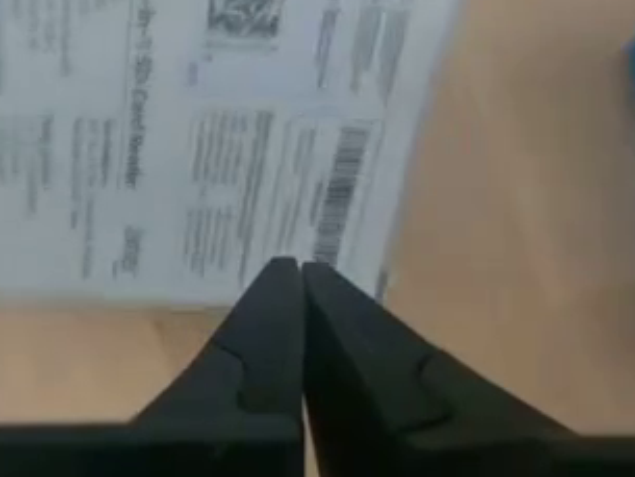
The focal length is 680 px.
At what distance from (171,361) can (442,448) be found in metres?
0.130

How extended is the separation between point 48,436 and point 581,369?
0.554 feet

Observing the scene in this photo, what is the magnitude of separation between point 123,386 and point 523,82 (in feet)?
0.427

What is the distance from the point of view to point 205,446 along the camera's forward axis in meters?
0.035

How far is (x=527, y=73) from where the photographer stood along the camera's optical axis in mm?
178

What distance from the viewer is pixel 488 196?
178mm

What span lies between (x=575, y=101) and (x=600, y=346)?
0.205 feet

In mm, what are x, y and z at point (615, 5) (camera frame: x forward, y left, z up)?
(178, -76, 60)

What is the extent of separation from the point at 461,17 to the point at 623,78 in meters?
0.044

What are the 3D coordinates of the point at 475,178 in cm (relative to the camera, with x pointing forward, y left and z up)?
(17.8, -4.0, 1.6)

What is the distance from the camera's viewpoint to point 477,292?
0.179m

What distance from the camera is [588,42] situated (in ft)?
0.585

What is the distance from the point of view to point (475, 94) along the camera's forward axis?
17.7 cm

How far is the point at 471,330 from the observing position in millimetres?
179

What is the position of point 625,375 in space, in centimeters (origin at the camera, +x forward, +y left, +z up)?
(18.2, -7.7, -3.4)

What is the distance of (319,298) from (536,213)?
0.106 meters

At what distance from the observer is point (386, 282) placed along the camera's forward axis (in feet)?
0.574

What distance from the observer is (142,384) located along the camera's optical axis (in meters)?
0.175
